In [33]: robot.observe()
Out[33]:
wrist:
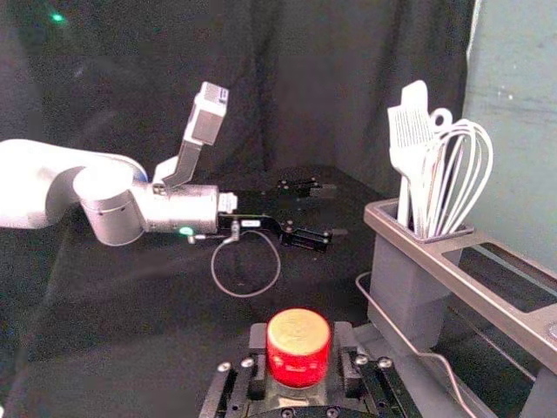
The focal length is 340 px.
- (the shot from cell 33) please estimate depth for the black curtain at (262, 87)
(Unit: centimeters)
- ~76.8 cm.
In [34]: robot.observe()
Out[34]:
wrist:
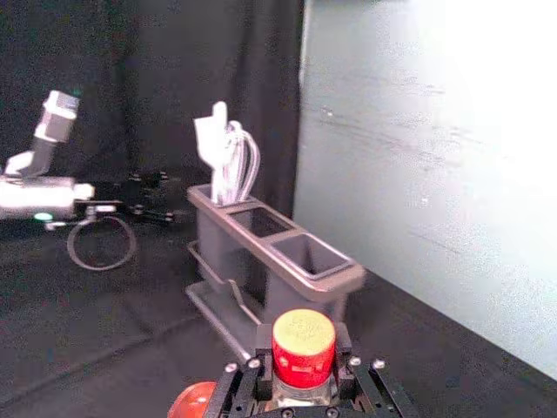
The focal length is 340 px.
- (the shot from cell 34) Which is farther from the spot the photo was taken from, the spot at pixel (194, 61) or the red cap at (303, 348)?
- The spot at pixel (194, 61).
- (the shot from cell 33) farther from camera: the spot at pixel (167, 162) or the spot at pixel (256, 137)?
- The spot at pixel (256, 137).
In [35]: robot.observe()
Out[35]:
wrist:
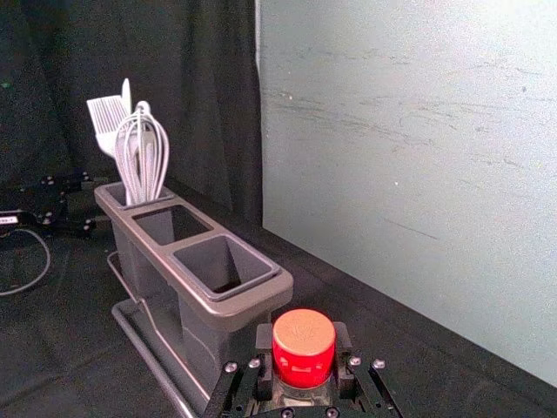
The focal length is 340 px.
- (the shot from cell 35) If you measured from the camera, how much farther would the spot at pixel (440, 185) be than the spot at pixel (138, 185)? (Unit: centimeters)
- ~35.3 cm.
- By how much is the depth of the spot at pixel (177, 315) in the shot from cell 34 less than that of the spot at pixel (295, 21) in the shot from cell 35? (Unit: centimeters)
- 34.8 cm.
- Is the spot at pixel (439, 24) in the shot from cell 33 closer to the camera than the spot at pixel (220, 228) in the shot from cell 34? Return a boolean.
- False
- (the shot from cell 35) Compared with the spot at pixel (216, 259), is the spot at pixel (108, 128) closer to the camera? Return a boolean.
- False
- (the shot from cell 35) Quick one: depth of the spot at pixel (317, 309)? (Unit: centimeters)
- ~42.8 cm.
